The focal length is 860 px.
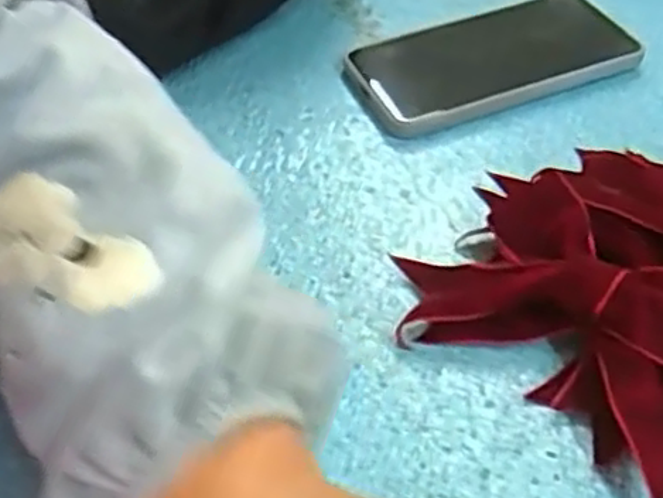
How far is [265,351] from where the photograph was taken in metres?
0.271

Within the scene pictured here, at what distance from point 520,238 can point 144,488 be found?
191 mm

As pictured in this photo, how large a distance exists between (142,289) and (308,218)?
15.4cm

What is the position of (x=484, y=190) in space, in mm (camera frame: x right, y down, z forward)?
(75, -30, 416)

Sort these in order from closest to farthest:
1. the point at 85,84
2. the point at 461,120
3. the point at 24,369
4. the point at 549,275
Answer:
the point at 24,369 → the point at 85,84 → the point at 549,275 → the point at 461,120

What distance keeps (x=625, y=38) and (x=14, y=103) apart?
13.52 inches

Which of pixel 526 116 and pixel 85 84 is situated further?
pixel 526 116

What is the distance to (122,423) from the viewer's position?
24.2 centimetres

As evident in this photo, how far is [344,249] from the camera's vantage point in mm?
396

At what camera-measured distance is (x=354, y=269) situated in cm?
39.0

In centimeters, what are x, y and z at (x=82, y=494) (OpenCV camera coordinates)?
(-7.1, 6.8, 25.9)

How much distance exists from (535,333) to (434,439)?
0.060m

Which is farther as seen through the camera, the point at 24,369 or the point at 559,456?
the point at 559,456

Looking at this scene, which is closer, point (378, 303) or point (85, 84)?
point (85, 84)

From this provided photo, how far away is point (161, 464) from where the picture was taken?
0.254 meters

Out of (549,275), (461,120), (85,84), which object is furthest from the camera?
(461,120)

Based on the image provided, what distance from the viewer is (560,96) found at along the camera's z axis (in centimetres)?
46.6

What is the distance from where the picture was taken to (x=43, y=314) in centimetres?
26.3

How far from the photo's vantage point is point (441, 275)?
379mm

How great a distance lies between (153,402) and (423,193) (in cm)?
21.5

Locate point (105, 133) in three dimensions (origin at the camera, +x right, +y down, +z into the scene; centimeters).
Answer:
(-7.6, -3.9, 28.7)

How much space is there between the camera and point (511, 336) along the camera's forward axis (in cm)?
35.8
